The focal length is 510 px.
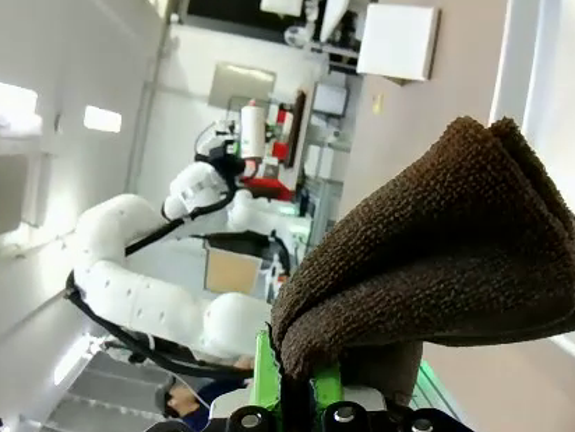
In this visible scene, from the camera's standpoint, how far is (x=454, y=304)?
0.104 metres

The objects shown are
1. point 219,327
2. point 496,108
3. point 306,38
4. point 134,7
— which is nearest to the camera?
point 496,108

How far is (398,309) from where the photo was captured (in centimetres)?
10.8

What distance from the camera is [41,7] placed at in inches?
114.10

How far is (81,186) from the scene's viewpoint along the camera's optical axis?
14.130 ft

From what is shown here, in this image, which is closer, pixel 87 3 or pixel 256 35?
pixel 87 3

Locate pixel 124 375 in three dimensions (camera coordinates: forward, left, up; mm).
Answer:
(4910, 1671, -1647)

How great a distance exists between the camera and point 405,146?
747mm

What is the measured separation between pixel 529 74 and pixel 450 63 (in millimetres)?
231

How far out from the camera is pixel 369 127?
102.3 cm

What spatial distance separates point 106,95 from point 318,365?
4.903 m

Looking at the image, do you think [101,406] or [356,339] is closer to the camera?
[356,339]

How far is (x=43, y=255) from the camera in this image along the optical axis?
3.695 m

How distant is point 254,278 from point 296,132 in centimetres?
123.5

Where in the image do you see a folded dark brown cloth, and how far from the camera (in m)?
(459, 242), 0.105 m

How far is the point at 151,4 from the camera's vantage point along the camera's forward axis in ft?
17.284

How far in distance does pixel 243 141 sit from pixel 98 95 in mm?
3842

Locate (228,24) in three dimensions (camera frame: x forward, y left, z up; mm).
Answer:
(5919, 721, 2341)
